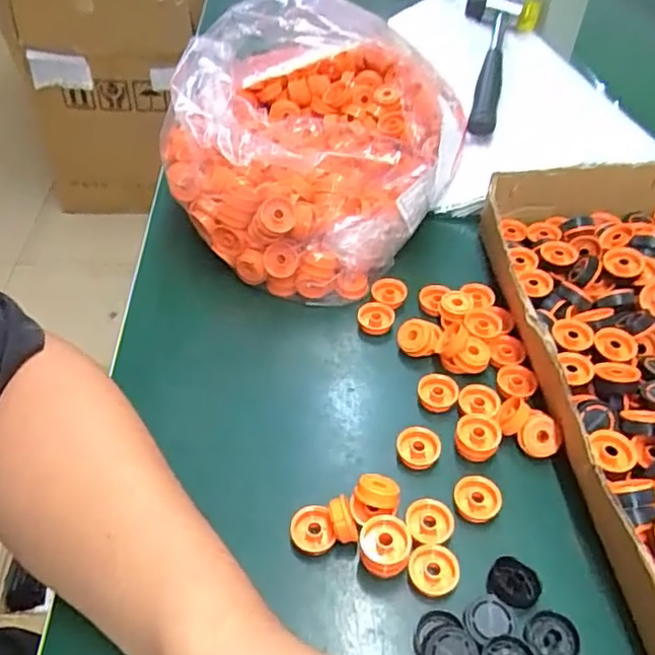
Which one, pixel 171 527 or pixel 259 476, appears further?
pixel 259 476

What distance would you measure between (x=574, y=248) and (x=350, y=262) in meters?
0.163

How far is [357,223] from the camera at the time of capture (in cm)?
44.5

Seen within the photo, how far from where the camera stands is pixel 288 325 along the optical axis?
1.497 feet

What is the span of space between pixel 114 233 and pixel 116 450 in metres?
1.579

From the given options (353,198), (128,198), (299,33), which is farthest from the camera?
(128,198)

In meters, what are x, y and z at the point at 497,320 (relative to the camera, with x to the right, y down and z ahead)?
(0.117, -0.005, 0.430)

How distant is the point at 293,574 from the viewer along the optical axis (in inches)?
13.13

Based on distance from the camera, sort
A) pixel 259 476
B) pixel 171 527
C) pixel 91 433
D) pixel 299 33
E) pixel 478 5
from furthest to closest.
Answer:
1. pixel 478 5
2. pixel 299 33
3. pixel 259 476
4. pixel 91 433
5. pixel 171 527

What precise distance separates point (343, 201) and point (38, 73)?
57.87 inches

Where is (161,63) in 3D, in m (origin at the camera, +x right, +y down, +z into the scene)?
(-0.406, -0.647, 1.528)

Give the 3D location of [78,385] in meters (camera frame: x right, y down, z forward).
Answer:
(-0.132, 0.031, 0.331)

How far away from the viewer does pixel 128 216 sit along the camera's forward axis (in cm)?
173.7

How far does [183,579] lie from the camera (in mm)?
247

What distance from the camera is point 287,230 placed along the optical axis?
0.436 meters

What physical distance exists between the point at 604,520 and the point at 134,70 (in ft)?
5.259

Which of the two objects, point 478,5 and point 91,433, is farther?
point 478,5

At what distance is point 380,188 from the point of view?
453 mm

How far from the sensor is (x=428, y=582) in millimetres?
324

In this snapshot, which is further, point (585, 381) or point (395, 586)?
point (585, 381)

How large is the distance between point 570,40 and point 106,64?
1.285 meters

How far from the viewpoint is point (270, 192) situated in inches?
17.44
